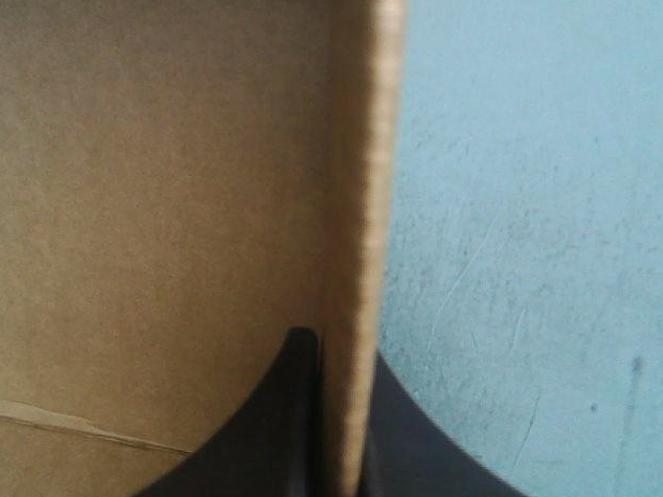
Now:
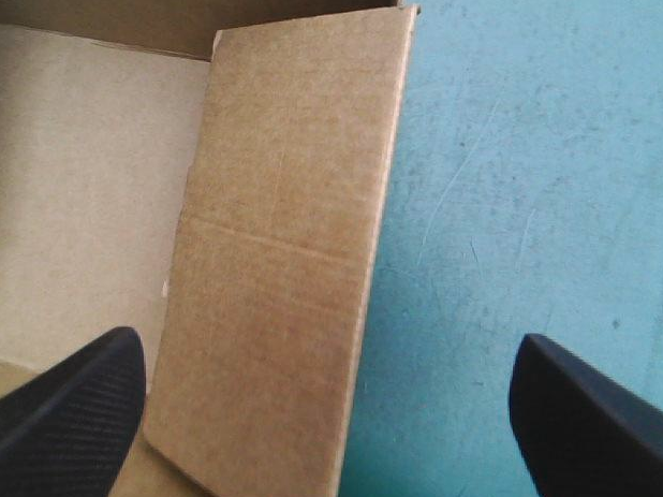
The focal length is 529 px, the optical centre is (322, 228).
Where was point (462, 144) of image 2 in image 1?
[465, 253]
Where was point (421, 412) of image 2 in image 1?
hidden
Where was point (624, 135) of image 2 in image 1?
[596, 253]
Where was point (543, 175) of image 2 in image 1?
[531, 281]
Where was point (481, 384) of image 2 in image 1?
[481, 458]
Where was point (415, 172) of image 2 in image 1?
[426, 273]
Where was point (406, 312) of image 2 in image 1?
[418, 392]
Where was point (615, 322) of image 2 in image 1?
[592, 407]
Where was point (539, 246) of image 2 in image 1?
[528, 340]
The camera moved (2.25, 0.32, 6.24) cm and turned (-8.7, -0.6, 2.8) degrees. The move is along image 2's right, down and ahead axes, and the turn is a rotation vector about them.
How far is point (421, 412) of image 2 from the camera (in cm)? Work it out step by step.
In image 1: hidden, so can't triangulate
Depth by eye ≈ 26.9 cm
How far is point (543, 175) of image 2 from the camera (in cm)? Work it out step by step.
In image 1: (531, 281)
Lens distortion: small
Corrected for the turn = (531, 281) rotated by (8.7, 0.6, -2.8) degrees = (537, 190)
Parallax in y = 190 - 175 = 15 px
Pixels from centre = 190 - 228 = -38 px
Depth = (focal length * move down - pixels from centre * move ahead) / parallax = (529 * 0.32 - (-38) * 6.24) / 15 = (169.28 - (-237.12)) / 15 = 406.4 / 15 = 27.1 cm
